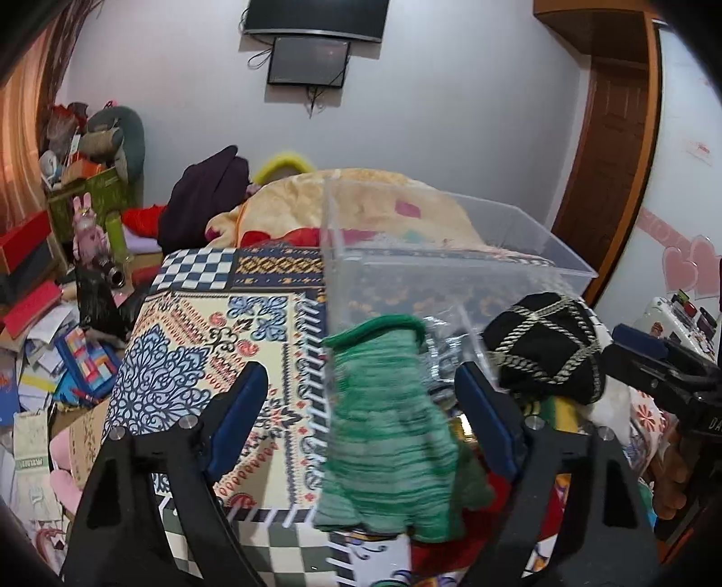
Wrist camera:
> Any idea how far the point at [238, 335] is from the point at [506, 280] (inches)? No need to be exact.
8in.
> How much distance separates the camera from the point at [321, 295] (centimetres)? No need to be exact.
24cm.
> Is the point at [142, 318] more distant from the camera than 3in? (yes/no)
Yes.
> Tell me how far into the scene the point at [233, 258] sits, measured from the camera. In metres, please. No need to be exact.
0.27m.
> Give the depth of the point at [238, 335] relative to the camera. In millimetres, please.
192mm.
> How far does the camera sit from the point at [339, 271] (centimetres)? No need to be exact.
15cm.
